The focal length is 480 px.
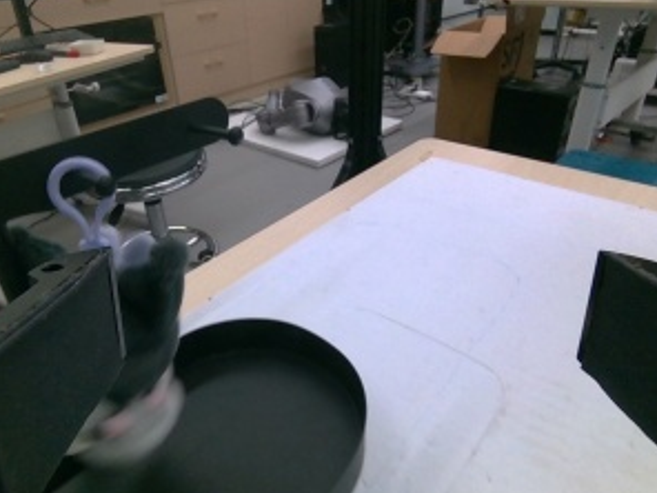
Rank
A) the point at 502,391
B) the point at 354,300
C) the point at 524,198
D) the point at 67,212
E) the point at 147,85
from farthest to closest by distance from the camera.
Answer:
the point at 147,85 > the point at 524,198 > the point at 354,300 > the point at 502,391 > the point at 67,212

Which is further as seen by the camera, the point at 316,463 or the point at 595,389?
the point at 595,389

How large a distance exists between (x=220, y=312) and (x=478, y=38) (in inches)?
81.04

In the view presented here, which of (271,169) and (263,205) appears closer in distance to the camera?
(263,205)

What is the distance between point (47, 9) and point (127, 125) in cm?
241.0

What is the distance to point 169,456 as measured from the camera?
290 mm

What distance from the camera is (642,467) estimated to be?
11.22 inches

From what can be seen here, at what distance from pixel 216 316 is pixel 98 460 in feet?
0.469

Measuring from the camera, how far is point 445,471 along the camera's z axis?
282 millimetres

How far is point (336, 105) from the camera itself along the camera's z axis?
7.830 feet

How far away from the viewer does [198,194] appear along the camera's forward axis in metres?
2.039

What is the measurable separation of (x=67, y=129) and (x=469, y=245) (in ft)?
5.590

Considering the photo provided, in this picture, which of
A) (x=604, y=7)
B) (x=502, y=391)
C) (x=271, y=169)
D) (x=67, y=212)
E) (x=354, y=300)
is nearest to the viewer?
(x=67, y=212)

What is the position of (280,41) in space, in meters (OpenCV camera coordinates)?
(-0.320, -1.369, 3.179)

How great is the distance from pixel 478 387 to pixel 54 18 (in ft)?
8.209

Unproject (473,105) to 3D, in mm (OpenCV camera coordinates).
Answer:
(672, -655, 2266)

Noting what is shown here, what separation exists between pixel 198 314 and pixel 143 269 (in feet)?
0.628

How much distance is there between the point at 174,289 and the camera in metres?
0.226

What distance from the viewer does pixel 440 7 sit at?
3590 mm

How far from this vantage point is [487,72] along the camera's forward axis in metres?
2.153

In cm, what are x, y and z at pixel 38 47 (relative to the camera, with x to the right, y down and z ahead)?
(-90.2, -61.9, 143.6)

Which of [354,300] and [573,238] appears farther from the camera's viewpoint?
[573,238]

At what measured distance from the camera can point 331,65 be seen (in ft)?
10.461
